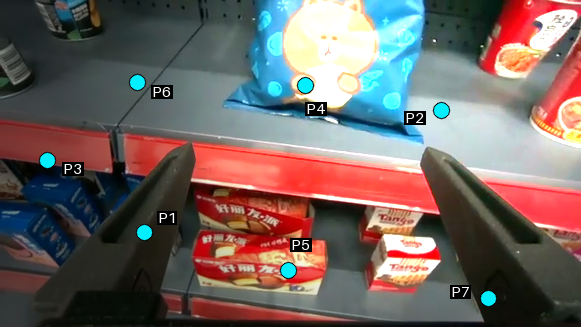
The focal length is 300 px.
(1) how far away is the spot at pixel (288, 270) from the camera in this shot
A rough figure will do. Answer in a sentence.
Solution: In this image, the depth of the spot at pixel (288, 270) is roughly 539 mm.
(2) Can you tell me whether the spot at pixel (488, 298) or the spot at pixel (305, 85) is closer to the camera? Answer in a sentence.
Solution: Between the spot at pixel (305, 85) and the spot at pixel (488, 298), the nearer to the camera turns out to be the spot at pixel (488, 298).
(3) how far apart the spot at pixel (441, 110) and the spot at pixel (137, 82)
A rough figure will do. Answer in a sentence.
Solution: From the spot at pixel (441, 110) to the spot at pixel (137, 82) it is 362 mm.
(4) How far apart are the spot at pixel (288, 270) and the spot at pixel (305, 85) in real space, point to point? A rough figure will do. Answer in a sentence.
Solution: The spot at pixel (288, 270) and the spot at pixel (305, 85) are 365 mm apart.
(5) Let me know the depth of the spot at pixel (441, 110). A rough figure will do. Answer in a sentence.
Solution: The camera depth at the spot at pixel (441, 110) is 361 mm.
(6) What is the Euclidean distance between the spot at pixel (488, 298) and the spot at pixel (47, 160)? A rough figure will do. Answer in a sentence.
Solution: The Euclidean distance from the spot at pixel (488, 298) to the spot at pixel (47, 160) measures 371 mm.
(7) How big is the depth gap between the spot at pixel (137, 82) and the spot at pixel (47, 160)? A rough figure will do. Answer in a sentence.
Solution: The front-to-back separation from the spot at pixel (47, 160) back to the spot at pixel (137, 82) is 50 mm.
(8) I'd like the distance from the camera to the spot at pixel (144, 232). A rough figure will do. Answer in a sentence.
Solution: From the lens, the spot at pixel (144, 232) is about 79 mm away.
